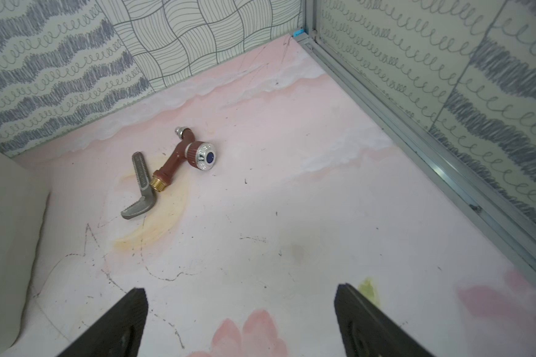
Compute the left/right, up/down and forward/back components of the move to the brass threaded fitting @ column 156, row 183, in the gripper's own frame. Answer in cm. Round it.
Move the gripper 12 centimeters to the left, 5 centimeters down and 20 centimeters forward.
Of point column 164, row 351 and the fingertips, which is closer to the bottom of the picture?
Point column 164, row 351 is closer to the bottom edge than the fingertips.
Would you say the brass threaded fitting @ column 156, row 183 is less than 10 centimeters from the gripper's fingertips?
No.
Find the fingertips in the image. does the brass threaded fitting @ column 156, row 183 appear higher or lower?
The brass threaded fitting @ column 156, row 183 is higher in the image.
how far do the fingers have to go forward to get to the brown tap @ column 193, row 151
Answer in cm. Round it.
Close to 21 centimeters.
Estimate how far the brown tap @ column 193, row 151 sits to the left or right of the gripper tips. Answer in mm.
65 millimeters to the left, more or less.
